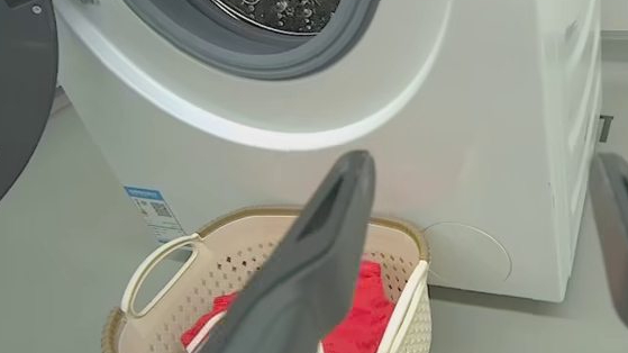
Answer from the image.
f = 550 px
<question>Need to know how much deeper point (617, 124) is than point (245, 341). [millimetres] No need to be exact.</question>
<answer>776 mm</answer>
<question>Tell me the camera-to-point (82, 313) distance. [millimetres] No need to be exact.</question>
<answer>869 mm</answer>
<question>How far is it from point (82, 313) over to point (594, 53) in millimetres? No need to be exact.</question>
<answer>809 mm</answer>
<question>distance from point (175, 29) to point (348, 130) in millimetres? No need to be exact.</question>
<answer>208 mm</answer>
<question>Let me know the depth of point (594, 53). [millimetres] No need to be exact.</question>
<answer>715 mm</answer>
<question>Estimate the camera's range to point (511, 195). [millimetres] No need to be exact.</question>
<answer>511 mm</answer>
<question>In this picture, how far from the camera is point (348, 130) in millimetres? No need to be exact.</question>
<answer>568 mm</answer>
